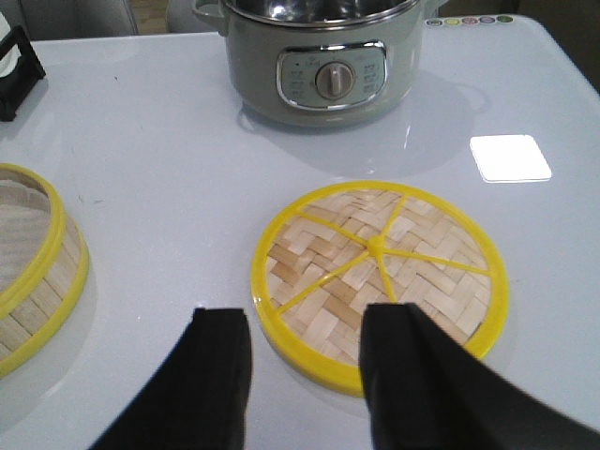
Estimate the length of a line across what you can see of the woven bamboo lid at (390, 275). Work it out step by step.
True span ≈ 21.9 cm
Edge pixels: (260, 317), (492, 244)
Span in pixels = √((492 - 260)² + (317 - 244)²) = 243 px
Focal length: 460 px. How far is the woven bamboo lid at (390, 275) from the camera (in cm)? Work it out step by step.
Distance from the camera = focal length × true span / span in pixels = 460 × 21.9 / 243 = 41.5 cm
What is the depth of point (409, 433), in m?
0.072
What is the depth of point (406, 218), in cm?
42.8
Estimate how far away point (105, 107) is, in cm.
63.3
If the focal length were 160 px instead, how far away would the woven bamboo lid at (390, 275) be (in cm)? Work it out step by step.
Distance from the camera = focal length × true span / span in pixels = 160 × 21.9 / 243 = 14.4 cm
